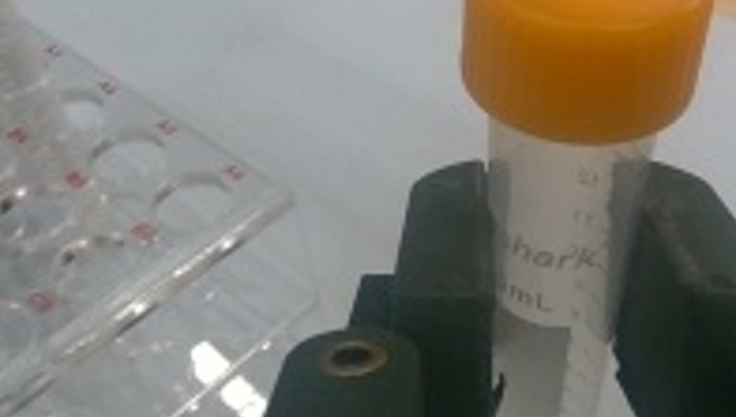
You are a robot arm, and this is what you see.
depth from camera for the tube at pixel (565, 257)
Approximately 0.074 m.
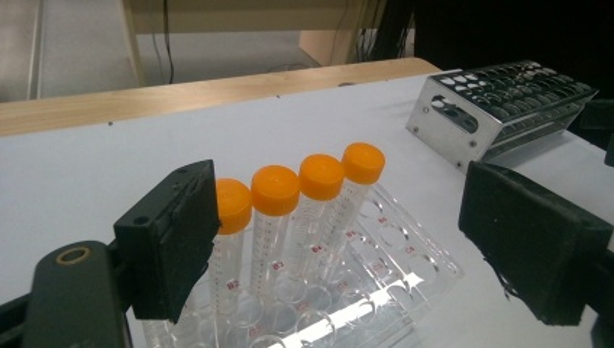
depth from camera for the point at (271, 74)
Approximately 0.509 m.
